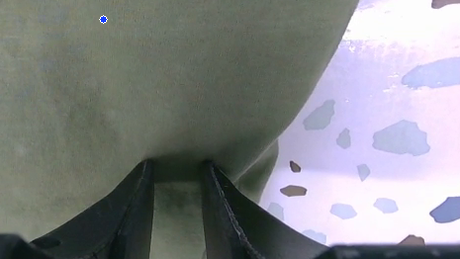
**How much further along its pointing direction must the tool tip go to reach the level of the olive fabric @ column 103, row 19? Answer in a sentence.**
The along-axis distance from the fingertips to the olive fabric @ column 103, row 19 works out to 1.0 inches.

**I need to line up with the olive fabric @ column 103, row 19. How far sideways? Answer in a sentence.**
The side-to-side move that centers the gripper on the olive fabric @ column 103, row 19 is 0.9 inches left.

